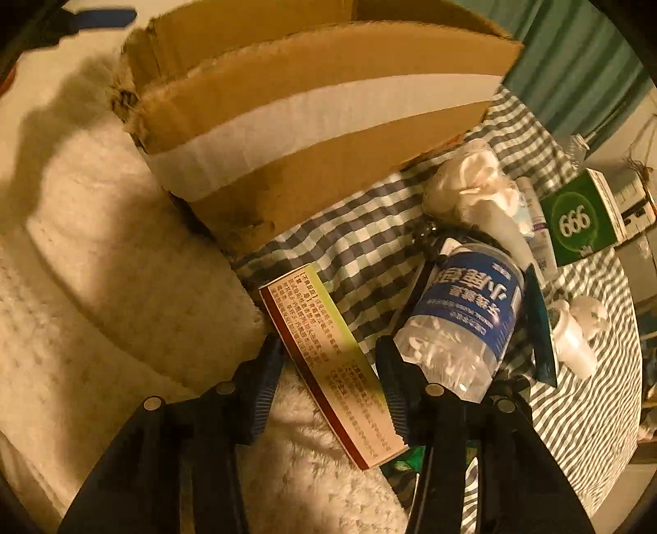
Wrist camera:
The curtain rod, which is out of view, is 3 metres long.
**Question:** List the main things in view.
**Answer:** Cardboard box, small printed carton, blue-labelled bottle, green 999 box, checkered cloth, cream quilted fabric, crumpled white wad, black gripper

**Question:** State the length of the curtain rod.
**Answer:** The curtain rod is 3 metres long.

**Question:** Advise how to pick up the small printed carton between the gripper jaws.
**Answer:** Grip its sides gently to avoid crushing it

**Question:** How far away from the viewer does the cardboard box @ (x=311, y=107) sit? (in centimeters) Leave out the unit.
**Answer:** 8.3

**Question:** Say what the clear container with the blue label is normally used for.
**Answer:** Holding liquid

